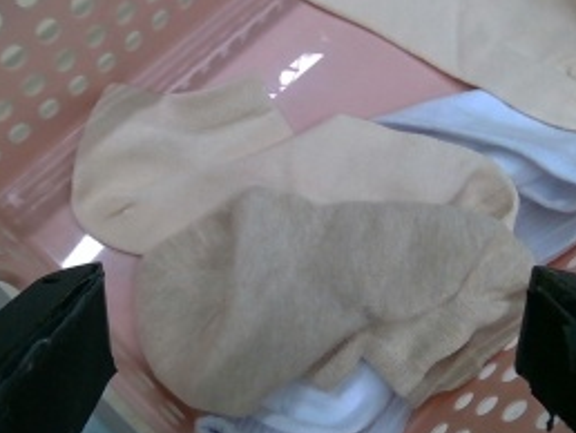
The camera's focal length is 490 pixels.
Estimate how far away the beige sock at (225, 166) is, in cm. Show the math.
Real size ≈ 16.6 cm
Edges: (73, 172), (484, 158)
Size in pixels = √((484 − 73)² + (172 − 158)²) = 411 px
Depth = focal length × real size ÷ size in pixels = 490 × 16.6 ÷ 411 = 19.8 cm
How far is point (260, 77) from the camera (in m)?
0.22
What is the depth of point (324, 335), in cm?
16.8
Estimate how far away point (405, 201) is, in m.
0.18
